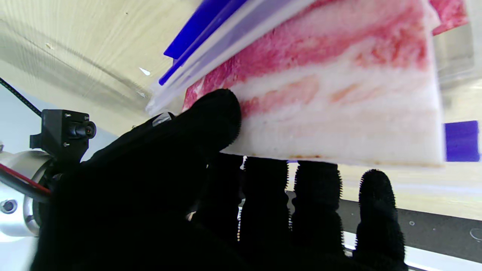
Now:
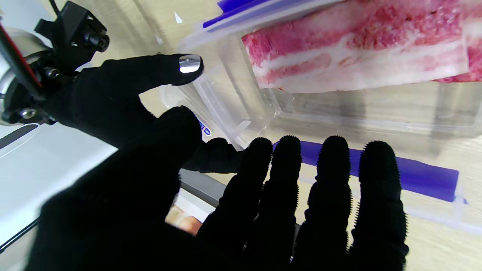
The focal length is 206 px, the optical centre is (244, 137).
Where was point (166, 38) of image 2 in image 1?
[146, 90]
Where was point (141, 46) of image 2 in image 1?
[131, 104]
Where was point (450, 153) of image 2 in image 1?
[465, 98]
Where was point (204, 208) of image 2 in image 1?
hidden
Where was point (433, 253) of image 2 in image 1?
out of view
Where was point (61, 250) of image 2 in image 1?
on the gripper
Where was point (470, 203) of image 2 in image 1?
out of view
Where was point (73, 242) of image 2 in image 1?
on the gripper
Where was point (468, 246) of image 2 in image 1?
out of view
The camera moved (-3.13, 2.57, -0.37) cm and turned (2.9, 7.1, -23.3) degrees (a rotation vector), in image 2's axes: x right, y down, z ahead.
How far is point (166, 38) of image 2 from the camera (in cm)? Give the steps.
Match in image 1: (146, 90)
Lens distortion: small
Without the rotation = (146, 90) rotated by (-2.9, -7.1, 23.3) degrees = (142, 56)
Parallax in x = 142 − 166 = -24 px
Pixels from centre = 142 − 244 = -102 px
Depth = (focal length × move right − pixels from centre × move ahead) / parallax = (206 × (-3.13) − (-102) × (-0.37)) / (-24) = (-644.78 − 37.74) / (-24) = -682.52 / (-24) = 28.4 cm
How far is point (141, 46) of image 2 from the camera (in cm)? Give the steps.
Match in image 1: (131, 104)
Lens distortion: small
Without the rotation = (131, 104) rotated by (-2.9, -7.1, 23.3) degrees = (120, 63)
Parallax in x = 120 − 141 = -21 px
Pixels from centre = 120 − 244 = -124 px
Depth = (focal length × move right − pixels from centre × move ahead) / parallax = (206 × (-3.13) − (-124) × (-0.37)) / (-21) = (-644.78 − 45.88) / (-21) = -690.66 / (-21) = 32.9 cm
